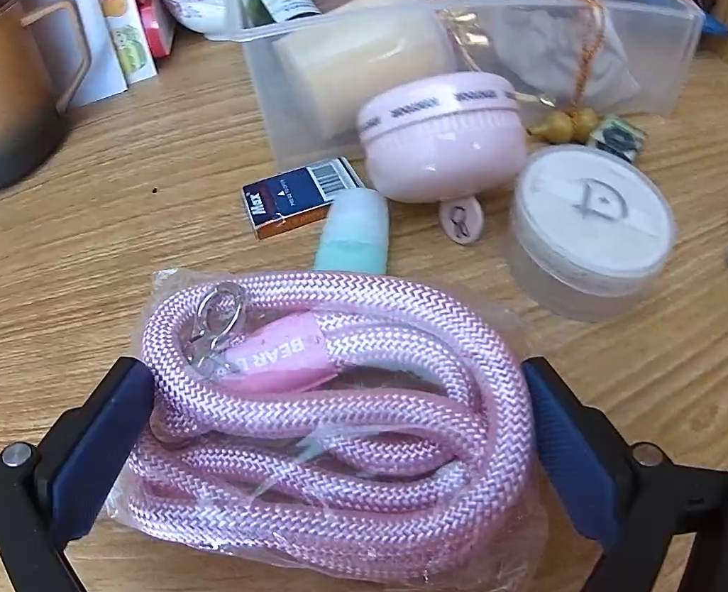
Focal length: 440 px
The spot at [179, 451] sits 98 mm from the camera.
The spot at [314, 74] and the spot at [199, 98] differ in depth, and the closer of them is the spot at [314, 74].
The distance from the camera to the spot at [465, 572] is 97 mm.
